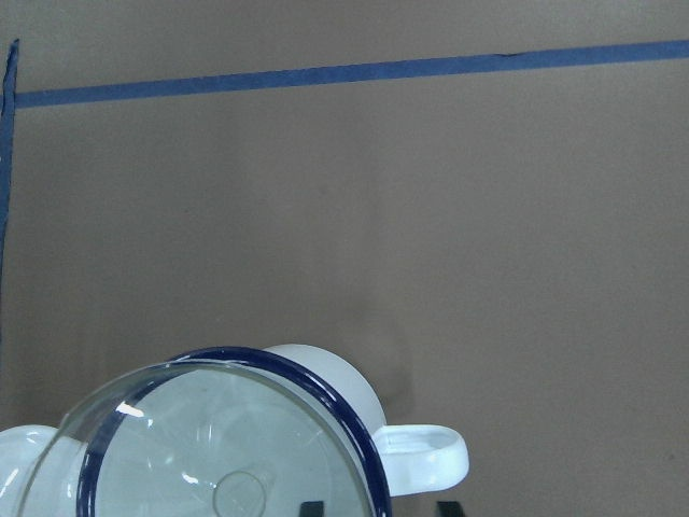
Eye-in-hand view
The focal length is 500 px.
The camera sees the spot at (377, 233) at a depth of 0.269 metres.
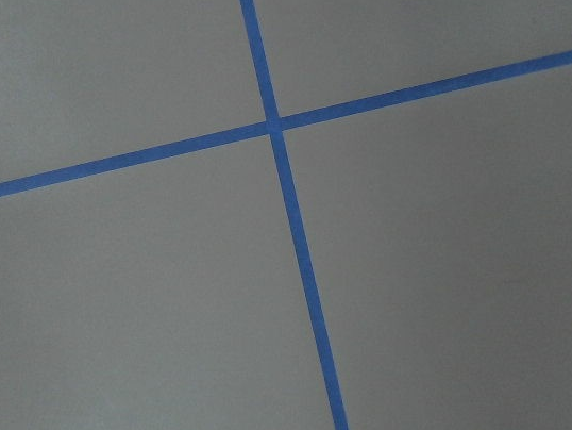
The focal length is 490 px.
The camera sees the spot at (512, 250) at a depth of 0.369 metres.
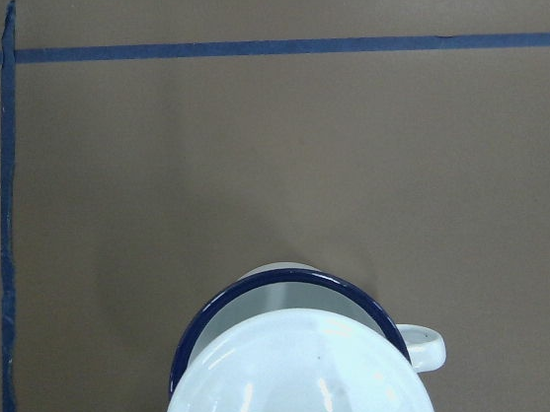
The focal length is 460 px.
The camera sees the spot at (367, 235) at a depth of 0.311 metres.
